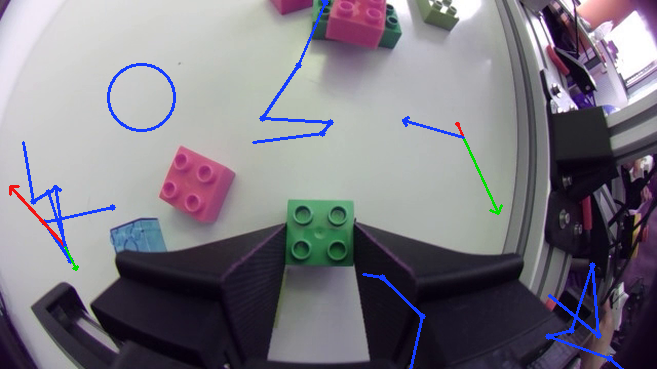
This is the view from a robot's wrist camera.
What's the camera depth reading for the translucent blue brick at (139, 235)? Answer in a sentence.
I'd say 9.8 centimeters.
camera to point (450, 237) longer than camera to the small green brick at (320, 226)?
Yes.
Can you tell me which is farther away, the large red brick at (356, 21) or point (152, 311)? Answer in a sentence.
That's the large red brick at (356, 21).
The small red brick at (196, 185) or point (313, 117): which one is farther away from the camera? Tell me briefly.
point (313, 117)
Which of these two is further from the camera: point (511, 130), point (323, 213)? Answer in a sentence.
Point (511, 130) lies farther out.
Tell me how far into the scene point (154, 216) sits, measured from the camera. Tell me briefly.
Around 11.9 centimeters.
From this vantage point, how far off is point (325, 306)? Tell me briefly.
11.7 centimeters, roughly.
